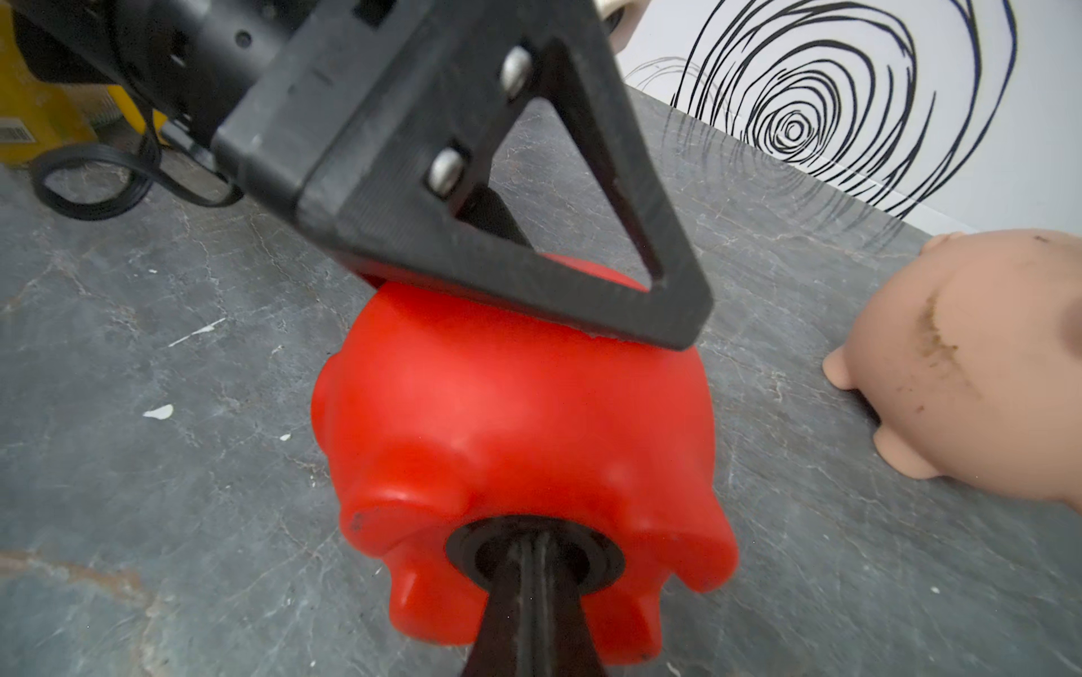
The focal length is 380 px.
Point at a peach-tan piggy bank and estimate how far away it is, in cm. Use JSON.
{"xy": [959, 354], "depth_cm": 15.6}
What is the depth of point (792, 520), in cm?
17.1
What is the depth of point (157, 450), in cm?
15.6
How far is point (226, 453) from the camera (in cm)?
15.9
